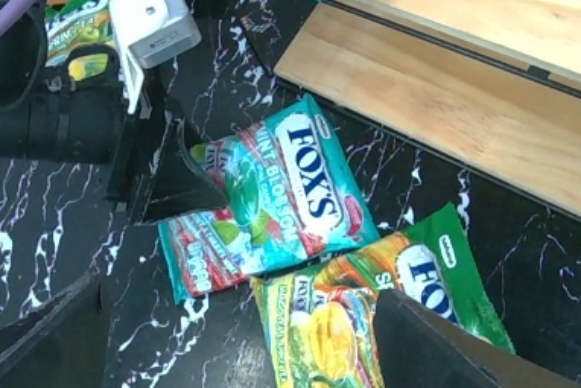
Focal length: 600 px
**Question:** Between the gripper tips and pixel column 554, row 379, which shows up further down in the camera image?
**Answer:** pixel column 554, row 379

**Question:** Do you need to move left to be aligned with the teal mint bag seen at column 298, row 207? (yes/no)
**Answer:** no

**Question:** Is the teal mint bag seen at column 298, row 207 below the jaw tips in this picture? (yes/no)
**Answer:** no

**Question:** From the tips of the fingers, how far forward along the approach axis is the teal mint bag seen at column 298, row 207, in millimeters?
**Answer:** ~217 millimeters

